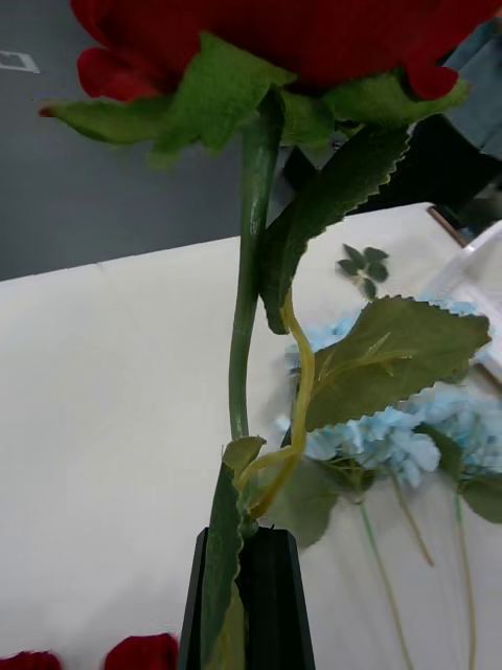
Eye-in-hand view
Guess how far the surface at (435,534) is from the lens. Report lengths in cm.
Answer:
45.2
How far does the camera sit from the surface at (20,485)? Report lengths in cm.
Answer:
31.6
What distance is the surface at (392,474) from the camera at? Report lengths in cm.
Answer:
47.4
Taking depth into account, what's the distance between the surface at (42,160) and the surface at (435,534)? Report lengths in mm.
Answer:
1771
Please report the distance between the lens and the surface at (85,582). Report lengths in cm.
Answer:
29.8
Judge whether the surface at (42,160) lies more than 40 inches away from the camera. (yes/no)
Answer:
Yes.
